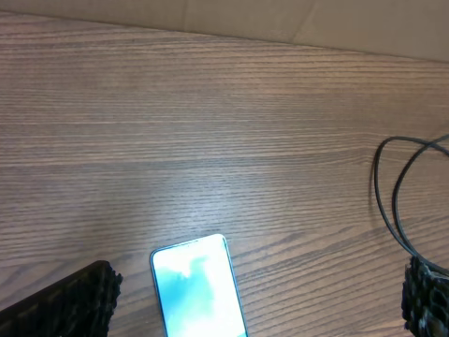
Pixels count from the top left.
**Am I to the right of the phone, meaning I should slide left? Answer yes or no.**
Yes

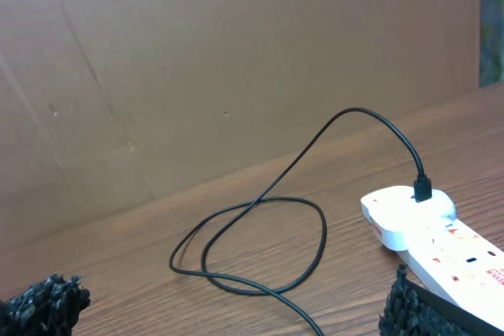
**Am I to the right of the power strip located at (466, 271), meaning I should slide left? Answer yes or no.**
No

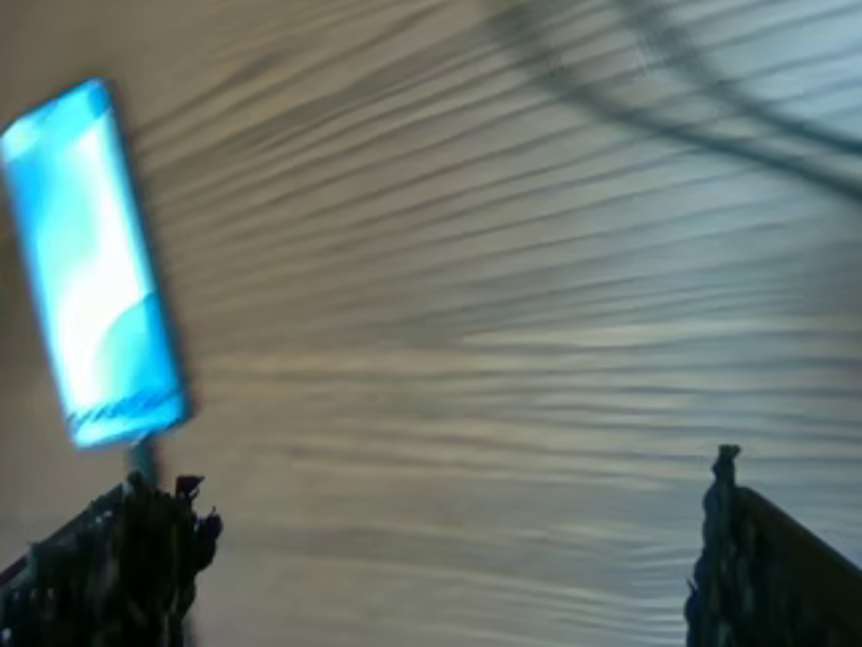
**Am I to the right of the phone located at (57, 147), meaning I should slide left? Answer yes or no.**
Yes

